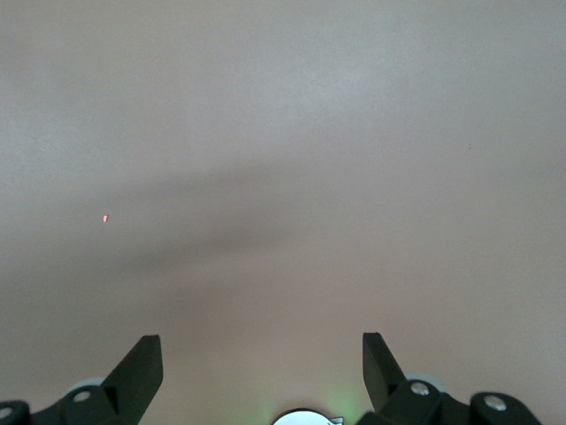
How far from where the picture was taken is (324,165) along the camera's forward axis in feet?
1.93

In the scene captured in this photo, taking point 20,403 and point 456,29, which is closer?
point 20,403

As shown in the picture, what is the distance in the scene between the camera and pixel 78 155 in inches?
22.62

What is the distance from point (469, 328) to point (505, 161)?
1.082ft

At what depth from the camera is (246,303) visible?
65.1cm

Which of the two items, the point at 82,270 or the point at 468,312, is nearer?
the point at 82,270

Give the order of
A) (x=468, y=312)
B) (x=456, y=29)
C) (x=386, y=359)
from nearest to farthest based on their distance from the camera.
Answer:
(x=386, y=359) → (x=456, y=29) → (x=468, y=312)

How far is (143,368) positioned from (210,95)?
49.9 centimetres

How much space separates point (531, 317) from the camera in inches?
26.52

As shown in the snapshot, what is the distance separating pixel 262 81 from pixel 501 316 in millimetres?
637

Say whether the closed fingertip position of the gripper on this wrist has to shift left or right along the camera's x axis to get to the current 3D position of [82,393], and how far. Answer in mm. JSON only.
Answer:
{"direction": "left", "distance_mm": 50}

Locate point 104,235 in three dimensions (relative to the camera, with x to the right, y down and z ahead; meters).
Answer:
(-0.324, 0.040, 0.611)

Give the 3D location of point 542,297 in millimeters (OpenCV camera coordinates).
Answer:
(504, 164, 663)

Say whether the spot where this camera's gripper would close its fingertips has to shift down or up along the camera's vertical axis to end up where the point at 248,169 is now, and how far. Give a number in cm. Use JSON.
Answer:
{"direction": "up", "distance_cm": 13.6}

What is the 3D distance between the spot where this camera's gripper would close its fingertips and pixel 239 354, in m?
0.57

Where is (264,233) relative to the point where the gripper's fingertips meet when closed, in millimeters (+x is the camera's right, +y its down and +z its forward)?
(-26, -25, 453)

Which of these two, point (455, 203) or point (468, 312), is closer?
point (455, 203)

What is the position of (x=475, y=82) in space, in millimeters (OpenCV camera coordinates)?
(314, -216, 559)

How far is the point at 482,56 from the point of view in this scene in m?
0.55

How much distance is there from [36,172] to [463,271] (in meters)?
0.79

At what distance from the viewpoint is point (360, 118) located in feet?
1.87

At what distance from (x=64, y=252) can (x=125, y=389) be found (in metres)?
0.61

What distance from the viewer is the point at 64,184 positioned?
0.59m

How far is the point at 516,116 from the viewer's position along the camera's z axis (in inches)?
22.61

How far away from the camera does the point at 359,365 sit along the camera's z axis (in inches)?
27.27

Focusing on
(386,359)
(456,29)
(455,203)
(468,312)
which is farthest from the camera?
(468,312)

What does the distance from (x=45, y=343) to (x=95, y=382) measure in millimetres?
126
